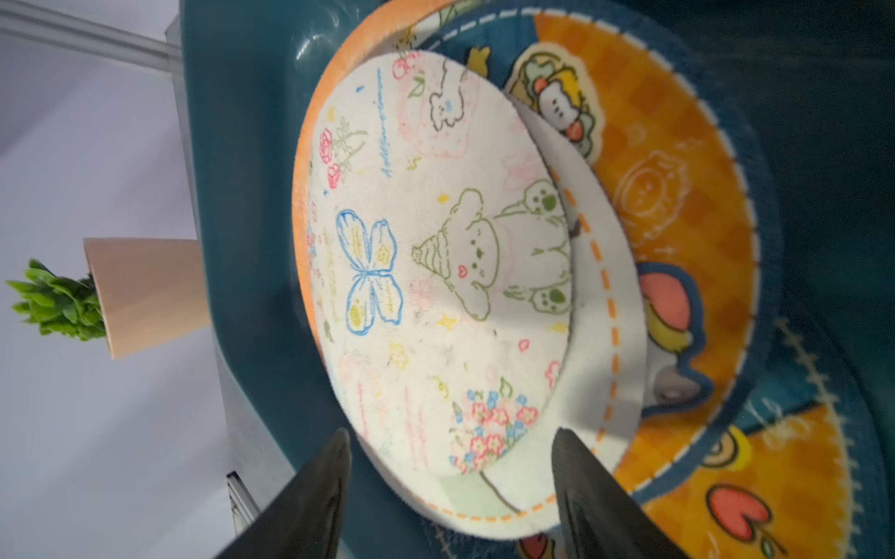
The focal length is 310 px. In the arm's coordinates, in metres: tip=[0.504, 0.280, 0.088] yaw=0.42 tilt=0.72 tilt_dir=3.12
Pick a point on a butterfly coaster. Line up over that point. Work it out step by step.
Butterfly coaster: pixel (436, 251)
Spot straight below the gripper: (488, 417)
Gap right in the picture ≈ -0.024 m
Gap up in the picture ≈ 0.054 m
Picture right, in the arm's axes = (cos(yaw), sin(yaw)) = (cos(0.42), sin(0.42)) = (0.913, 0.408)
Picture up, in the arm's axes = (-sin(yaw), cos(yaw)) = (-0.408, 0.913)
Move = gap right · picture right + gap up · picture up = -0.024 · (0.913, 0.408) + 0.054 · (-0.408, 0.913) = (-0.044, 0.040) m
Target = tip + move = (0.504, 0.280) + (-0.044, 0.040) = (0.460, 0.320) m
Length of the move = √((-0.044)² + 0.040²) = 0.059 m
Lined up before moving (within 0.02 m)? 0.059 ≥ 0.02, so no
